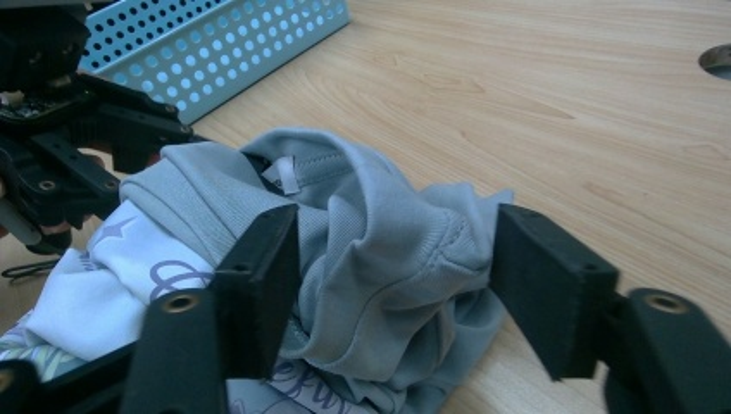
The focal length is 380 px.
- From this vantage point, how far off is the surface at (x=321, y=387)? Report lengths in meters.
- 0.142 meters
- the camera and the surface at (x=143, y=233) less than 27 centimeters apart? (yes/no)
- yes
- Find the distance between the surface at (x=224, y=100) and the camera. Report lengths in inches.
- 15.3 inches
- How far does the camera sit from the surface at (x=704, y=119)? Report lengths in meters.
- 0.227 meters
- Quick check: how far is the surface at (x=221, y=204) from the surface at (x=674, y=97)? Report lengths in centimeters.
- 28.8 centimeters
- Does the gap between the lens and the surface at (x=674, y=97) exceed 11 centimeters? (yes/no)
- yes
